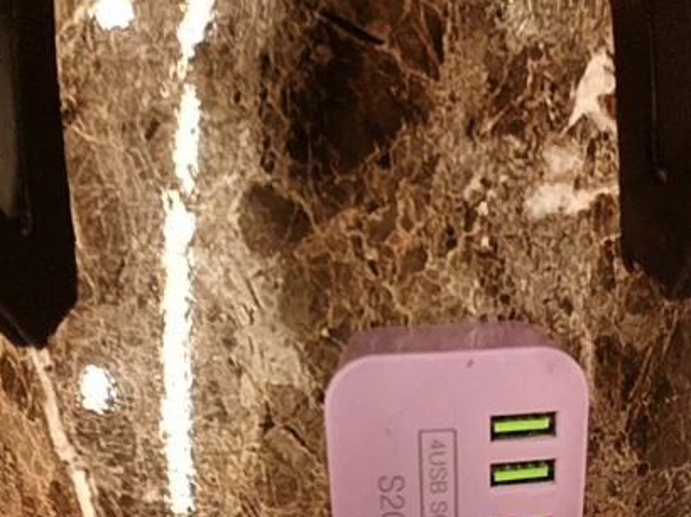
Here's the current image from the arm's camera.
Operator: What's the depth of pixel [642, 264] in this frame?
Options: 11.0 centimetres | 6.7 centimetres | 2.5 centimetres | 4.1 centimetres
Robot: 6.7 centimetres
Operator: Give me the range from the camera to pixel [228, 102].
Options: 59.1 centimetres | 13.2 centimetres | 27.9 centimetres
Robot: 13.2 centimetres
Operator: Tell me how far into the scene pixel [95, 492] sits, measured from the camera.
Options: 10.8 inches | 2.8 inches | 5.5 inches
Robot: 5.5 inches
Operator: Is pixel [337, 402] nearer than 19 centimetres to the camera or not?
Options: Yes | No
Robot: Yes
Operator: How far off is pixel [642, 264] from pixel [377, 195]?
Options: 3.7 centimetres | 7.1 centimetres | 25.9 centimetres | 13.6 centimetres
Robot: 7.1 centimetres
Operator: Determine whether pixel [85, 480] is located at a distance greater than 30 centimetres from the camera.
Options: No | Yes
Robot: No
